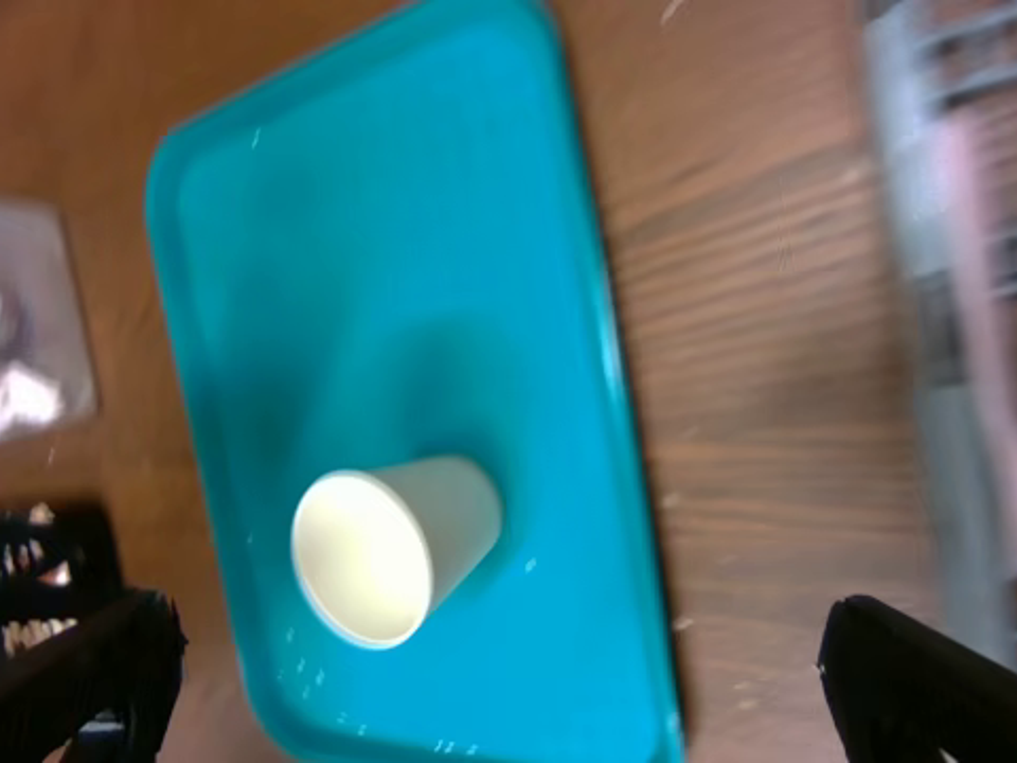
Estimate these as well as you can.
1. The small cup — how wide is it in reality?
3.8 inches
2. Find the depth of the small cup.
11.5 inches
